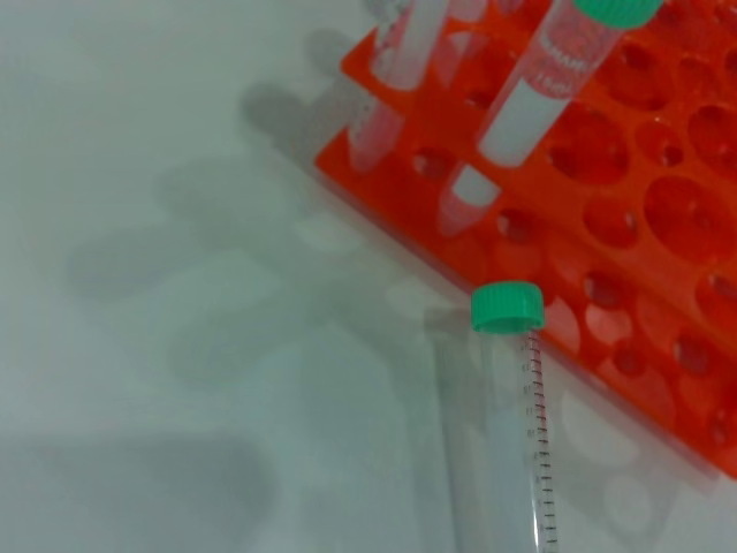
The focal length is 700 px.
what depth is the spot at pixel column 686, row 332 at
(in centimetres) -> roughly 23.7 cm
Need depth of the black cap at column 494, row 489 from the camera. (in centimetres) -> no black cap in this image
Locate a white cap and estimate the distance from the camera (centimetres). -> no white cap in this image
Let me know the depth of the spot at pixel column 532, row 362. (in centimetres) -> roughly 20.9 cm
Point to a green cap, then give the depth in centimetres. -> column 508, row 307, 19.6 cm
